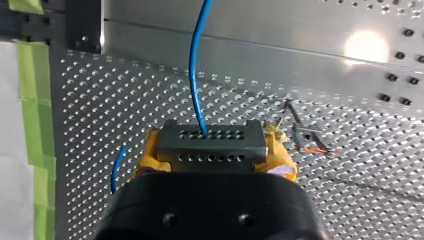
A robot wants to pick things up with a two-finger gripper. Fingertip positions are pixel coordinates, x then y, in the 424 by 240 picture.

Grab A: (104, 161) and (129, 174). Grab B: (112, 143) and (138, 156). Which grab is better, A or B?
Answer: A

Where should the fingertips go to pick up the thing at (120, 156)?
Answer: [[111, 159], [128, 165]]

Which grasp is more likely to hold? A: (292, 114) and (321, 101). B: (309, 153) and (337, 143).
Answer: B

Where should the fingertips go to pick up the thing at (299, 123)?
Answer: [[290, 146], [334, 125]]

